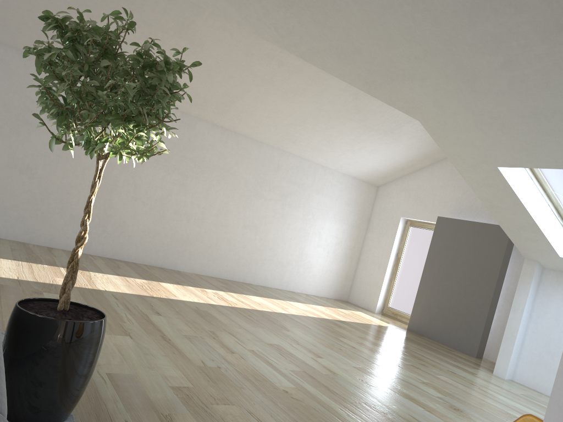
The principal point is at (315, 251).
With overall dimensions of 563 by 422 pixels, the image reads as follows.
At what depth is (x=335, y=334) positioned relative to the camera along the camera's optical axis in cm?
679

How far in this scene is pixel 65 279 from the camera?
2.41 metres

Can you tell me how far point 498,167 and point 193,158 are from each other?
5.51 meters

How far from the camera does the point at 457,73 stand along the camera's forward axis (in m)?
4.36

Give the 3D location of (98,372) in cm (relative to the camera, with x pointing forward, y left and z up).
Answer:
(320, 142, -80)

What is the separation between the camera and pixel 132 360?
3.60m

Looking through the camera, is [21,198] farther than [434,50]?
Yes

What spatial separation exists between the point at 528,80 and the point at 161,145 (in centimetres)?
306

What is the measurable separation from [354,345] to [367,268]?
484 cm

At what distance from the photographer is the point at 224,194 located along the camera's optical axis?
30.4 ft

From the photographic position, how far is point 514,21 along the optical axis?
3536 mm

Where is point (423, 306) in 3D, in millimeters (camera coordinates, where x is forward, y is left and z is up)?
(9157, -2033, -1041)

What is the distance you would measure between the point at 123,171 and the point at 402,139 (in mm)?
5027

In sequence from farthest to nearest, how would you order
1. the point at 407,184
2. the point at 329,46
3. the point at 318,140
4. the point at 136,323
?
the point at 407,184
the point at 318,140
the point at 329,46
the point at 136,323

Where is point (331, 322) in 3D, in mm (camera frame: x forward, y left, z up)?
(7785, -264, -1130)

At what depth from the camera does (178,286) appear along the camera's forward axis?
290 inches

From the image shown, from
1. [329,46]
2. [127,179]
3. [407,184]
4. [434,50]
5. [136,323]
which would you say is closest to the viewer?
[434,50]

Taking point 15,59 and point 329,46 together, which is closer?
point 329,46

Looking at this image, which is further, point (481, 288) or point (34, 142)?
point (481, 288)

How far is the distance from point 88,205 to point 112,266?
18.2 feet

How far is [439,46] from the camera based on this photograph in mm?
4199

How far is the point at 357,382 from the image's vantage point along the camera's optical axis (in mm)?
4651

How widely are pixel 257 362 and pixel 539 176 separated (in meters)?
3.87
